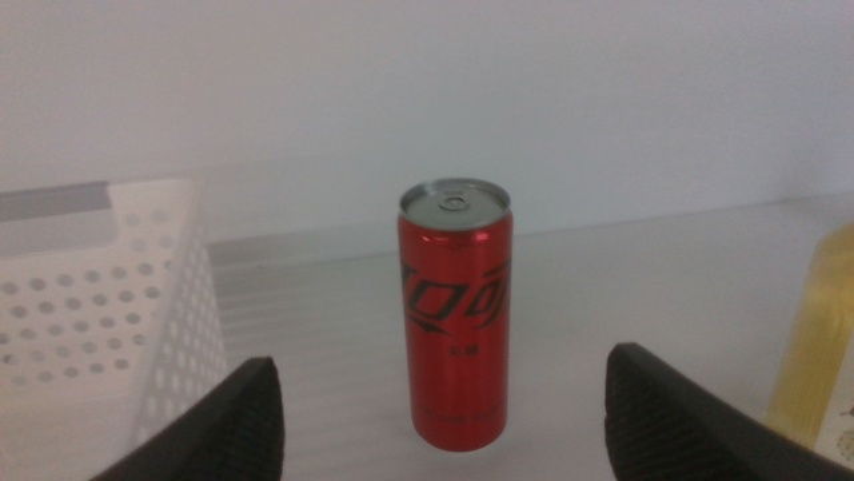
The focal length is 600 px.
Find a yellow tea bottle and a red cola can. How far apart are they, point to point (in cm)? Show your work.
Yellow tea bottle: at (810, 408), depth ≈ 29.6 cm
Red cola can: at (455, 221), depth ≈ 27.9 cm
Offset in the image plane ≈ 19.6 cm
Depth offset = 29.6 - 27.9 = 1.7 cm
Total distance = sqrt(offset in the image plane^2 + depth offset^2) = sqrt(19.6^2 + 1.7^2) = 19.7 cm
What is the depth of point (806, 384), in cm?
29.4
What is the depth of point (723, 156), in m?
0.548
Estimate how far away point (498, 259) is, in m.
0.290
